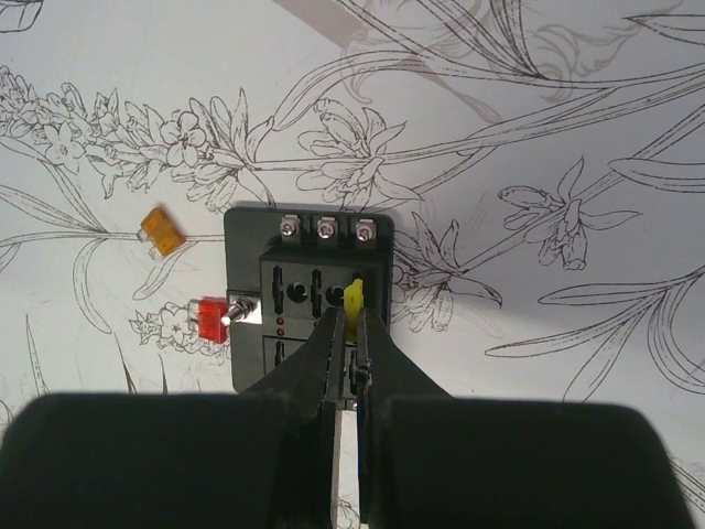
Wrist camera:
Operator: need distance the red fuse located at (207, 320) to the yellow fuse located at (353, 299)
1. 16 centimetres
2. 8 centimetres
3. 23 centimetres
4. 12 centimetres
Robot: 2
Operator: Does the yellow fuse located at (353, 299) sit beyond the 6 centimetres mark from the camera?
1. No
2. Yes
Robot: 2
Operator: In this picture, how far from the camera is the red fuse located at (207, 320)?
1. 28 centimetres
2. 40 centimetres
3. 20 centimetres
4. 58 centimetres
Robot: 3
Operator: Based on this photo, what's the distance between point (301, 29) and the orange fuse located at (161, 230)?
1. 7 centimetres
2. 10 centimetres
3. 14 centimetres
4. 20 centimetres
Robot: 2
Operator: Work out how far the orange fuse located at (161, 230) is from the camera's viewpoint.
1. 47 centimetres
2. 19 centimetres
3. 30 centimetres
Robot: 2
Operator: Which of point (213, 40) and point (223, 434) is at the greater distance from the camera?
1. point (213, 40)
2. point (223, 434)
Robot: 1
